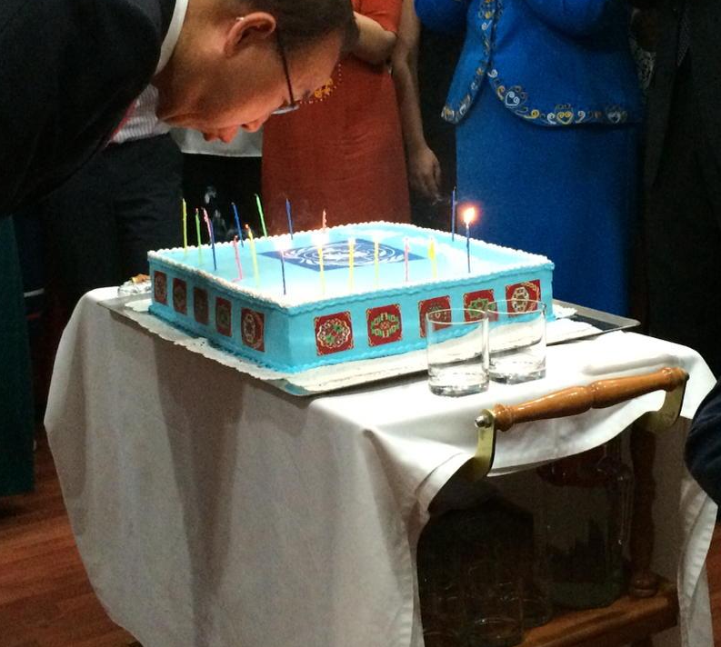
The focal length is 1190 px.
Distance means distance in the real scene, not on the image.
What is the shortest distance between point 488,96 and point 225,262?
3.42ft

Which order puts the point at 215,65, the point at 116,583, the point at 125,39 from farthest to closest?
the point at 116,583
the point at 215,65
the point at 125,39

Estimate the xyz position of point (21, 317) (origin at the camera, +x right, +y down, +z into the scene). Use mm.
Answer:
(-820, -14, 2844)

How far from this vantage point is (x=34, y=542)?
2845 mm

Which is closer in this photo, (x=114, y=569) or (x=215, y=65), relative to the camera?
(x=215, y=65)

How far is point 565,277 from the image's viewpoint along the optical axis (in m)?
2.67

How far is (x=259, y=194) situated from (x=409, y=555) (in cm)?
189

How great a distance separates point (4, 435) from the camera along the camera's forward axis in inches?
114

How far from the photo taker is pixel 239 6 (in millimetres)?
1398

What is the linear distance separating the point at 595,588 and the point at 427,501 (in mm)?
434

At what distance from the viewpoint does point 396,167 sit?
3.02m

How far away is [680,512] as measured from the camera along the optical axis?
169 centimetres

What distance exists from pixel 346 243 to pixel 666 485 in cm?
60

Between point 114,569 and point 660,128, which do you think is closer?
point 114,569

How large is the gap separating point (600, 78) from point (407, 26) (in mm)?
749

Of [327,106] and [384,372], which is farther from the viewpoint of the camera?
[327,106]

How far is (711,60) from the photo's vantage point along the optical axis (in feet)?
7.84

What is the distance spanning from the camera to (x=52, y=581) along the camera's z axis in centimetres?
265

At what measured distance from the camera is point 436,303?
160 cm

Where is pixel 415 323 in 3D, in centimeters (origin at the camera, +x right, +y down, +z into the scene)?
(7, 0, 160)

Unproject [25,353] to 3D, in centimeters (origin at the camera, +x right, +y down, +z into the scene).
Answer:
(-82, 7, 286)

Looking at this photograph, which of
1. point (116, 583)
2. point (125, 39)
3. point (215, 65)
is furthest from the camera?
point (116, 583)

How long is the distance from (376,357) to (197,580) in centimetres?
52
